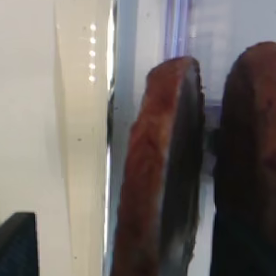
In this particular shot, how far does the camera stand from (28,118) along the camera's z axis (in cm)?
20.6

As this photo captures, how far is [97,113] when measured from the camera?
20.5cm

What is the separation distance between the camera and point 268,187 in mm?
115

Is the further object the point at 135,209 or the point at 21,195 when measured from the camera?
the point at 21,195

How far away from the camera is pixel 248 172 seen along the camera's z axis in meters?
0.128

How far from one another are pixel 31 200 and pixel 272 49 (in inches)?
5.19

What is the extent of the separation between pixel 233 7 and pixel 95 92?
0.069 meters

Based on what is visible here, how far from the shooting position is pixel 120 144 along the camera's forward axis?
0.208 m

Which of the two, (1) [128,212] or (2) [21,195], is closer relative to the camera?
(1) [128,212]

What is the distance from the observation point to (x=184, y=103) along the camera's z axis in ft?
0.449

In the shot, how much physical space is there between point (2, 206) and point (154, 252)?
0.121 m

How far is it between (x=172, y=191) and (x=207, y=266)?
11.2 cm

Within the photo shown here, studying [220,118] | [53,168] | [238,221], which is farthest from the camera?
[53,168]

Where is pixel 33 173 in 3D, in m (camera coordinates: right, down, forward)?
(-0.050, 0.017, 0.212)

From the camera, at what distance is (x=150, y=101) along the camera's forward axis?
0.129 m

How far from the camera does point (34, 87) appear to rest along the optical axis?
20.2 cm

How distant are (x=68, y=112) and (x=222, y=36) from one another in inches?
2.97

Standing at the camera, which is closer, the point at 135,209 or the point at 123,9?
the point at 135,209

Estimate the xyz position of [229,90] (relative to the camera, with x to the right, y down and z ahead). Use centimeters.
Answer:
(3.4, -1.8, 17.2)

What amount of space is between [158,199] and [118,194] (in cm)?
9.8

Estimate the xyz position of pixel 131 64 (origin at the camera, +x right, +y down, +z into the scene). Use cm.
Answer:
(-0.3, -3.3, 20.1)

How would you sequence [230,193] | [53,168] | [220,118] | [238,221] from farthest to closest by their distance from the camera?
[53,168], [220,118], [230,193], [238,221]

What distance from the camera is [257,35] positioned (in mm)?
197
